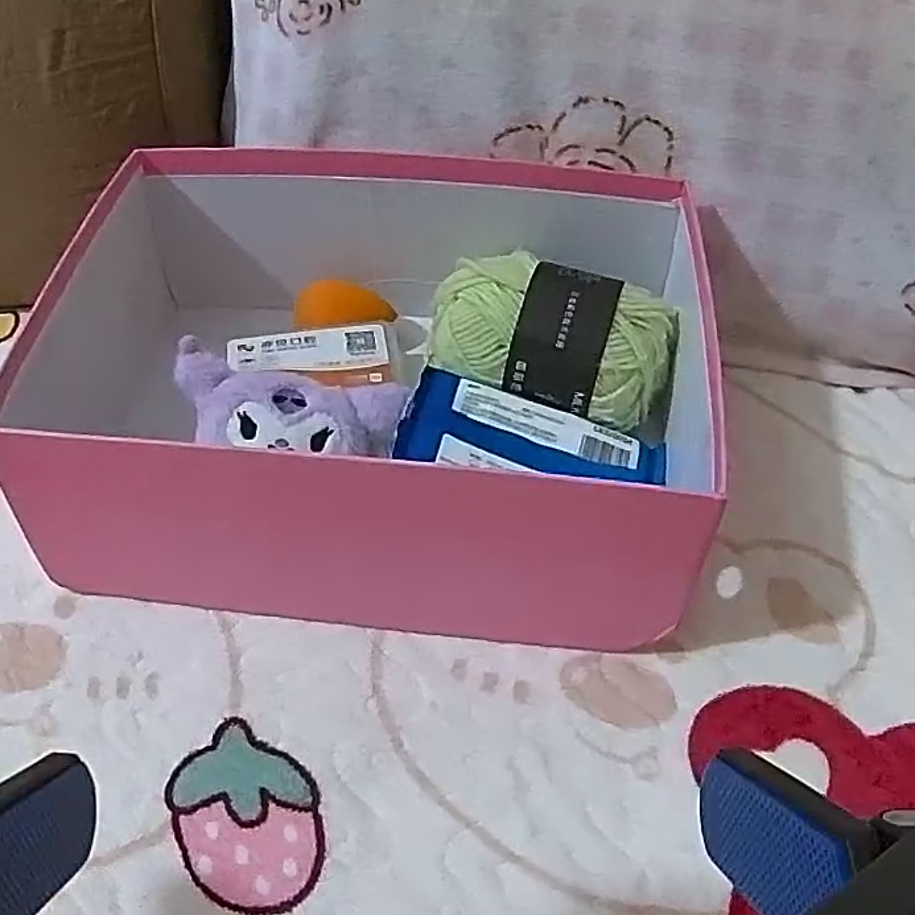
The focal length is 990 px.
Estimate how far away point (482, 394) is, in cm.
45.1
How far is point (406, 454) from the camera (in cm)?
42.6
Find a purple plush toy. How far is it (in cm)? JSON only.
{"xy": [259, 408], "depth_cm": 42.4}
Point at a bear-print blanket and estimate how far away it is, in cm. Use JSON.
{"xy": [347, 832], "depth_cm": 37.0}
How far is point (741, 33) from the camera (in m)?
0.399
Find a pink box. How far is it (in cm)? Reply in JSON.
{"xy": [201, 242], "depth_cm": 51.3}
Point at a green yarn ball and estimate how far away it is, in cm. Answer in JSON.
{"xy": [479, 301], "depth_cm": 44.6}
